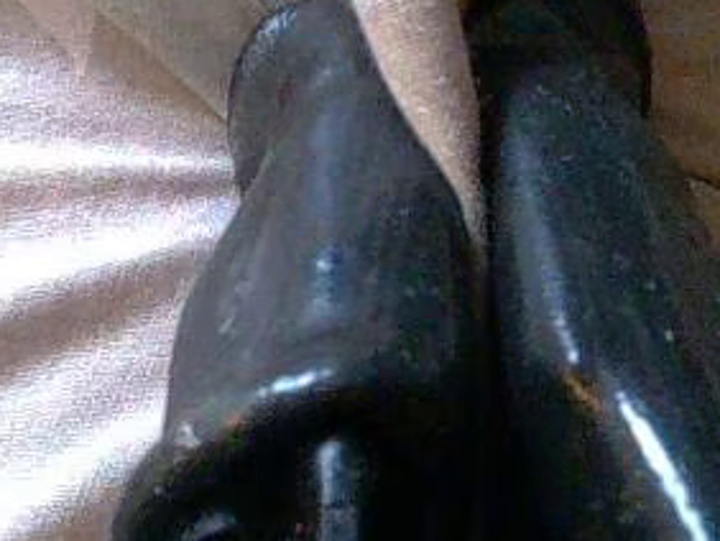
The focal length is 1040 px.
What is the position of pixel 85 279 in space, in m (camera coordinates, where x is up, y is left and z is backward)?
(-0.001, 0.024, -0.090)

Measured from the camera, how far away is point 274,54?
8.2 cm

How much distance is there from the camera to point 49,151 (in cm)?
9.2

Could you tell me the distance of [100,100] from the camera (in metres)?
0.09

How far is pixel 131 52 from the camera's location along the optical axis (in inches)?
3.62

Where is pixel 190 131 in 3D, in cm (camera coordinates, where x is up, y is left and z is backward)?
(1.3, 1.5, -9.2)

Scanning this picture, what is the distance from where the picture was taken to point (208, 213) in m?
0.09

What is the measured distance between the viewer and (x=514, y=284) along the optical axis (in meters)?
0.06

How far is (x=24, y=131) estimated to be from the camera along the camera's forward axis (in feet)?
0.30

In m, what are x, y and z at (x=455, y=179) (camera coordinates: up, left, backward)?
(0.006, -0.006, -0.062)

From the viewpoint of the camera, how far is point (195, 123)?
0.09m

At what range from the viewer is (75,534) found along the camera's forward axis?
0.08 meters
